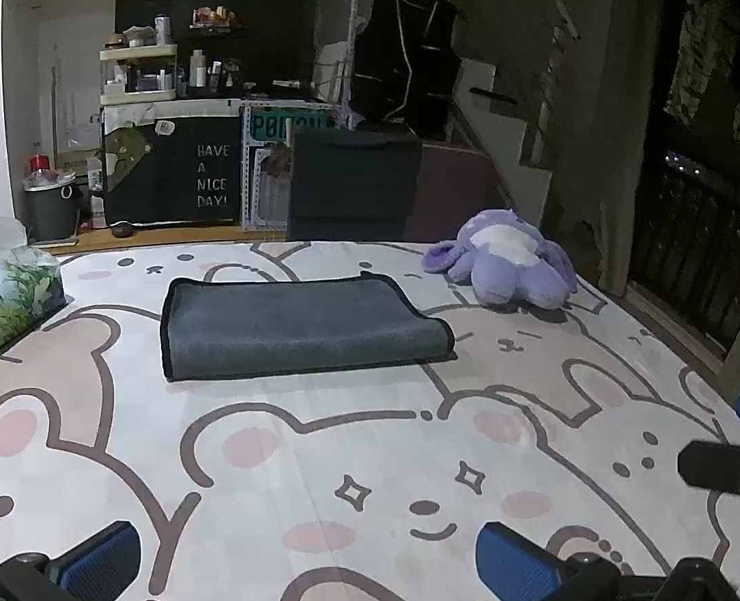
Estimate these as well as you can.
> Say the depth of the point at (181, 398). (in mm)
419 millimeters
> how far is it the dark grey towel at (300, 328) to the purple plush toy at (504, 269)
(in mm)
297 millimeters
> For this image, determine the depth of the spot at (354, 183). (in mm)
1401 millimeters
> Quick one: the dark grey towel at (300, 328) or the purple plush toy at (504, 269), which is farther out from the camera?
the purple plush toy
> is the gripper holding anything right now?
no, the gripper isn't holding or touching anything.
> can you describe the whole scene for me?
a surface covered in a cloth with cartoon animal faces has a folded grey towel with black edging in the middle and a purple and white plush toy behind it to the right. a green leafy-patterned pack is partly visible at the left edge, and gripper parts with blue pads show along the bottom. in the dim background there are shelves with bottles and small items, a black board reading "have a nice day!" and what looks like a staircase.
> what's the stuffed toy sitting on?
it's lying on the cartoon-print cloth covering the surface.
